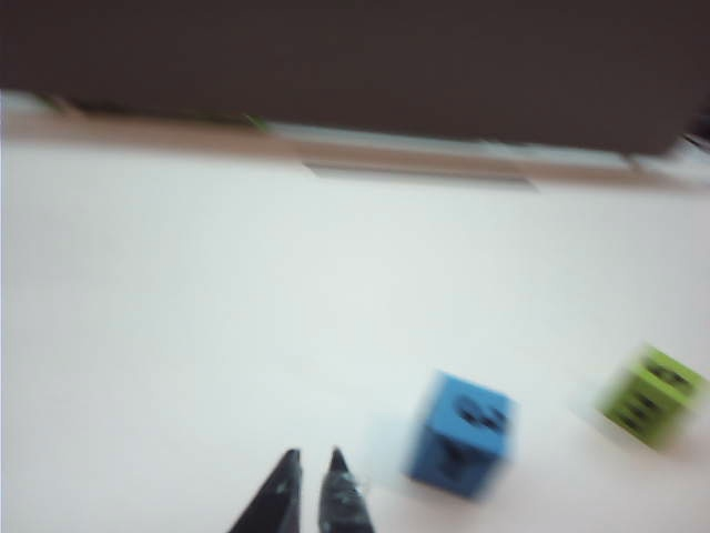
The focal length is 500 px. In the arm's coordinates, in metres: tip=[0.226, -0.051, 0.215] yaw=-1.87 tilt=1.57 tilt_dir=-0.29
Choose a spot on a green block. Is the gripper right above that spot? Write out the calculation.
Green block: pixel (659, 388)
Where the gripper would land: below the picture
Error right in the picture ≈ 0.259 m
Error up in the picture ≈ 0.233 m
Picture right, in the arm's axes = (cos(yaw), sin(yaw)) = (cos(-1.87), sin(-1.87)) = (-0.295, -0.956)
Picture up, in the arm's axes = (-sin(yaw), cos(yaw)) = (0.956, -0.295)
Move = error right × picture right + error up × picture up = 0.259 × (-0.295, -0.956) + 0.233 × (0.956, -0.295) = (0.146, -0.316) m
Goal = tip + move = (0.226, -0.051) + (0.146, -0.316) = (0.372, -0.367) m
Distance to move = √(0.146² + (-0.316)²) = 0.348 m
Lined up (within 0.02 m)? 0.348 ≥ 0.02, so no
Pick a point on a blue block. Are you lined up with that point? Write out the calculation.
Blue block: pixel (462, 439)
Where the gripper would land: below the picture
Error right in the picture ≈ 0.092 m
Error up in the picture ≈ 0.154 m
Picture right, in the arm's axes = (cos(yaw), sin(yaw)) = (cos(-1.87), sin(-1.87)) = (-0.295, -0.956)
Picture up, in the arm's axes = (-sin(yaw), cos(yaw)) = (0.956, -0.295)
Move = error right × picture right + error up × picture up = 0.092 × (-0.295, -0.956) + 0.154 × (0.956, -0.295) = (0.120, -0.133) m
Goal = tip + move = (0.226, -0.051) + (0.120, -0.133) = (0.346, -0.184) m
Distance to move = √(0.120² + (-0.133)²) = 0.179 m
Lined up (within 0.02 m)? 0.179 ≥ 0.02, so no
